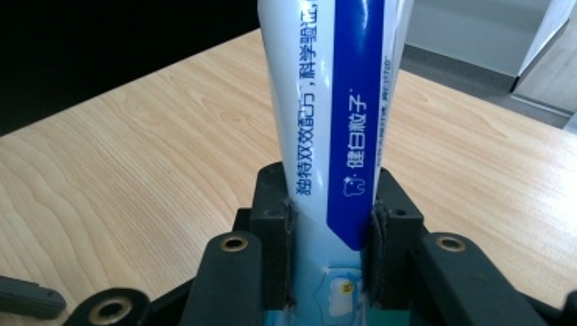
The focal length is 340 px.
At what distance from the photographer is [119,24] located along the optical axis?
0.58 metres

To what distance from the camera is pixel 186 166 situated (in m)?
0.31

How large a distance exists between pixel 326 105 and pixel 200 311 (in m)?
0.04

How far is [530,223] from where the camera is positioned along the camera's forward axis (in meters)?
0.24

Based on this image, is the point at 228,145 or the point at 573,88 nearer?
the point at 228,145

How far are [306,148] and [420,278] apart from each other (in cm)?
3.7

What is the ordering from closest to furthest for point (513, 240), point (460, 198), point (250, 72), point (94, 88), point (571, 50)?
point (513, 240) < point (460, 198) < point (250, 72) < point (94, 88) < point (571, 50)

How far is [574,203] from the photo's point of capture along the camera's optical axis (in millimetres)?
257

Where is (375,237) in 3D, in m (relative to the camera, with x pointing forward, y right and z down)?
(0.077, 0.020, 0.017)

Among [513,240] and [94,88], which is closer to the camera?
[513,240]

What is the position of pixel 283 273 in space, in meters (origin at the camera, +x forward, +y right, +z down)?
(0.075, -0.001, 0.025)

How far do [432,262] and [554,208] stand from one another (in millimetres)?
259

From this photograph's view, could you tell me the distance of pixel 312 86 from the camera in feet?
0.23

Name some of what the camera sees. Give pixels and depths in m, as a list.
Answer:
- tube [328, 100]: 0.071 m

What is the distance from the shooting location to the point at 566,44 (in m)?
1.65

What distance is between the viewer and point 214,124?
1.163 ft

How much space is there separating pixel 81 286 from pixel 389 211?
9.29 inches

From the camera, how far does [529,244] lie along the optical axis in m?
0.23
